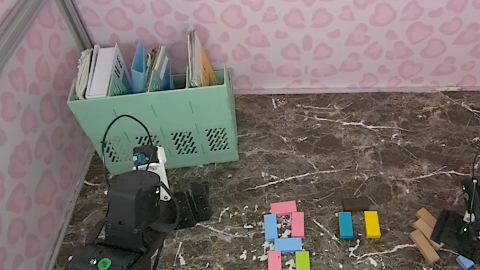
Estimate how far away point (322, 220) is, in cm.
97.0
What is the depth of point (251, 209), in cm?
99.2
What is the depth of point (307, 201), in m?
1.003
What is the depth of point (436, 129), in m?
1.147
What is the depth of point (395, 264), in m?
0.901
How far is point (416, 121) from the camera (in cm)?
117.0
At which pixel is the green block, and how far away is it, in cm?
(302, 259), 90.3 cm
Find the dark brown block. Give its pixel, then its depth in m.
(350, 203), 0.993 m
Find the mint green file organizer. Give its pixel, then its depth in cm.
(195, 124), 95.4 cm
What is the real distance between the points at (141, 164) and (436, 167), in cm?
74.5
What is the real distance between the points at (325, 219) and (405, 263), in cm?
20.1
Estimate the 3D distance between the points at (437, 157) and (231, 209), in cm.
55.2
